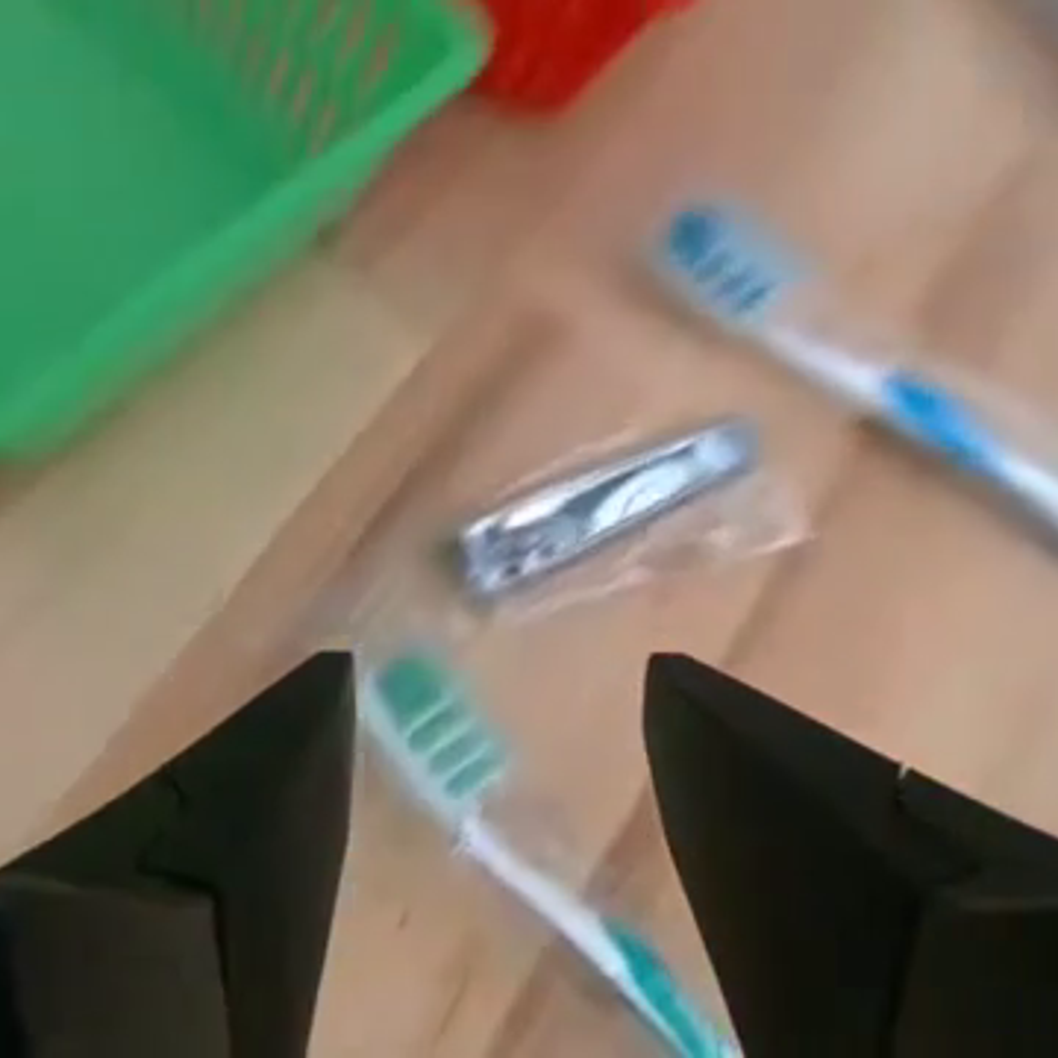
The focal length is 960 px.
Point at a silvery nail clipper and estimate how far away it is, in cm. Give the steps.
Pixel: (603, 506)
Edges: (587, 468), (623, 539)
Size in the image = √((623 - 587)² + (539 - 468)²) = 80 px
Actual size ≈ 1.7 cm
Depth = focal length × actual size / size in the image = 960 × 1.7 / 80 = 20.4 cm
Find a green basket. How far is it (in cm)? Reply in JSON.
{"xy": [30, 204], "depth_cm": 19.0}
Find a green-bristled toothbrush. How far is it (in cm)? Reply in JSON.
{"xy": [436, 730], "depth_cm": 19.0}
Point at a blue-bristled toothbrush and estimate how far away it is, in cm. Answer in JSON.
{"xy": [915, 398], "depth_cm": 22.5}
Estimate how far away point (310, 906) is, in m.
0.083
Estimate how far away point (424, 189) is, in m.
0.214
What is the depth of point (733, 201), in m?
0.232
